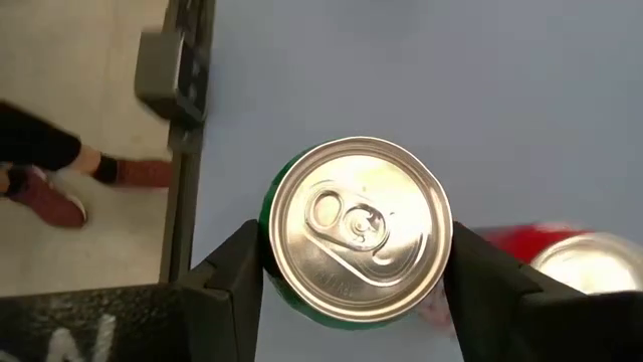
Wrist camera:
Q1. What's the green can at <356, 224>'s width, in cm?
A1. 5.3 centimetres wide.

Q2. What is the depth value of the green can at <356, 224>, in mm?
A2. I'd say 90 millimetres.

